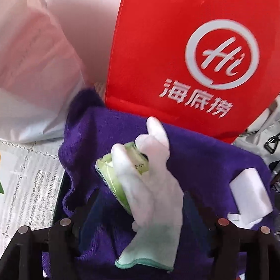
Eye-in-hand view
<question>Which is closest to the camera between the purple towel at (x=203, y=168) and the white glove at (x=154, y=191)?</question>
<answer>the white glove</answer>
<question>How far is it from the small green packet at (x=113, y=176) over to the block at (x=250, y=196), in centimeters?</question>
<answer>20.1cm</answer>
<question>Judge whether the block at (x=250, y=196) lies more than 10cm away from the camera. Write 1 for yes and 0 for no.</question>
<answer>1</answer>
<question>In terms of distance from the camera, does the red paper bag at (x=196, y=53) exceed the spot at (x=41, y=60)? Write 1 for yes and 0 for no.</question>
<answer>1</answer>
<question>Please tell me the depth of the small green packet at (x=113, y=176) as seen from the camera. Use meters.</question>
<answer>0.158m</answer>
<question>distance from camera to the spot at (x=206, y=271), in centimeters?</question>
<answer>13.0cm</answer>
